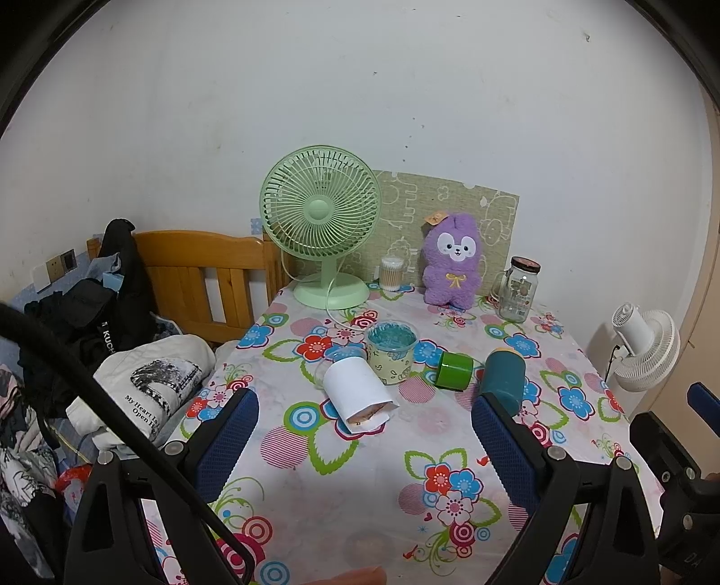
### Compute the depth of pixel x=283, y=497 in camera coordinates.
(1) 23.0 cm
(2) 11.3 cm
(1)

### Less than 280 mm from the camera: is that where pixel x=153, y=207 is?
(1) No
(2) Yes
(1)

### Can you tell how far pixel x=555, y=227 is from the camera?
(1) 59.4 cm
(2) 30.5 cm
(1)

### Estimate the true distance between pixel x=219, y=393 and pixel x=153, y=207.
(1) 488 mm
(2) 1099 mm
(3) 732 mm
(3)

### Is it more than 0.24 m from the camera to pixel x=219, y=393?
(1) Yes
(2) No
(1)

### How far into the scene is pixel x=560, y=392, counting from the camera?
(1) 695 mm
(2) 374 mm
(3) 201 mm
(2)

